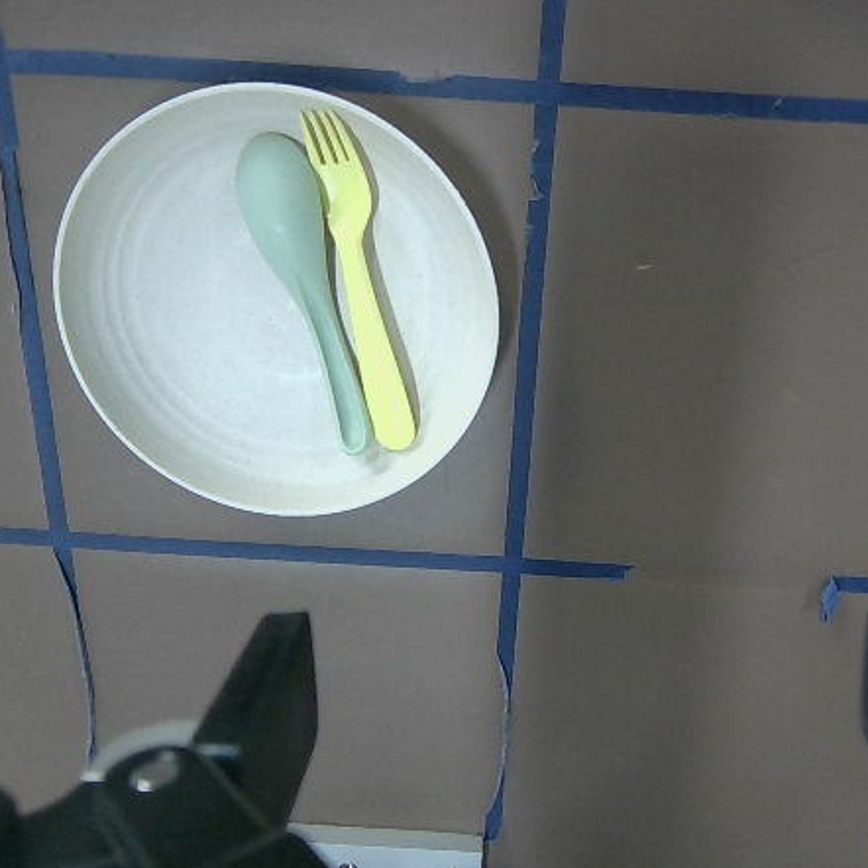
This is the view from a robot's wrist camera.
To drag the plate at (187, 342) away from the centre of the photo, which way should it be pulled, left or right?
left
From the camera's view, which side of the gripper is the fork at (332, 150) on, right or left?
left
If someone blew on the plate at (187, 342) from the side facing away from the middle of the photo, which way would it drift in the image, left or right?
right
